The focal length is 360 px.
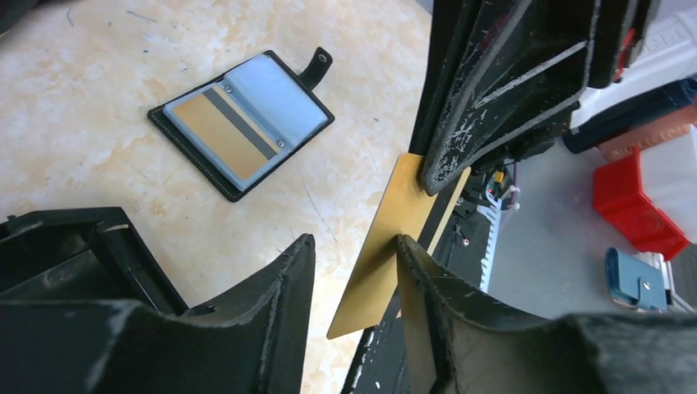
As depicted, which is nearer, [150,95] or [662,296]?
[150,95]

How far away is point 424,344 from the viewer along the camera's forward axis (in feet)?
0.277

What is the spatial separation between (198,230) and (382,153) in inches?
8.91

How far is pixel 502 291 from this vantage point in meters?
0.442

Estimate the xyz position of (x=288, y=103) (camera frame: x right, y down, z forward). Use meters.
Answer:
(-0.068, -0.097, 0.368)

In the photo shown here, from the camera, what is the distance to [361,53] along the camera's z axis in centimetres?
47.1

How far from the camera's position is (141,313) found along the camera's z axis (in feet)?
0.111

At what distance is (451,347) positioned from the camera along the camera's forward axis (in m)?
0.062

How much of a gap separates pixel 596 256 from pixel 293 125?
542mm

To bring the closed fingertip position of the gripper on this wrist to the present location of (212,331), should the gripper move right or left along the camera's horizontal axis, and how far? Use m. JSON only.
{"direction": "left", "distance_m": 0.017}

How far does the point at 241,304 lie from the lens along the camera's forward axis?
0.077 metres

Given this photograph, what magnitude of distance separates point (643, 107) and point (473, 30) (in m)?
0.635

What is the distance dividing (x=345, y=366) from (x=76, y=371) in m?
0.313

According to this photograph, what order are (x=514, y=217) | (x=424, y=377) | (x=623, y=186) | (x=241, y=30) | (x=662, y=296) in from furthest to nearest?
(x=623, y=186), (x=662, y=296), (x=514, y=217), (x=241, y=30), (x=424, y=377)

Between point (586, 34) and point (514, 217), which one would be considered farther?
point (514, 217)

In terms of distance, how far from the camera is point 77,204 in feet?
0.826

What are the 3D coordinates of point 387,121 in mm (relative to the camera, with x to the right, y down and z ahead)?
(42, -95, 450)

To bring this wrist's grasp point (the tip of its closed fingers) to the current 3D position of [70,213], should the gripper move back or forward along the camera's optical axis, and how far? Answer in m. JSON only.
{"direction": "forward", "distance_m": 0.047}

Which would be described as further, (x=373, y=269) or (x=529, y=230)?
(x=529, y=230)

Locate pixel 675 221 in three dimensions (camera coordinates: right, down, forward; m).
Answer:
(0.533, 0.040, 0.583)

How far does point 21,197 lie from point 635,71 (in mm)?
515

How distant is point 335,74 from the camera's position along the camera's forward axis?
0.433 meters

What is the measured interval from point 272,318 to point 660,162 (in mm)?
733

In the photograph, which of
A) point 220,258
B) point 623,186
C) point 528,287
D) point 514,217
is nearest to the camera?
point 220,258

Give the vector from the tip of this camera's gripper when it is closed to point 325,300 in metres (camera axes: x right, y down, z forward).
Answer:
(-0.026, 0.075, 0.175)

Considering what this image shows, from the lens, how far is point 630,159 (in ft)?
2.057

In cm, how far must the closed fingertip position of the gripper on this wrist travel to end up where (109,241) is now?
16.6
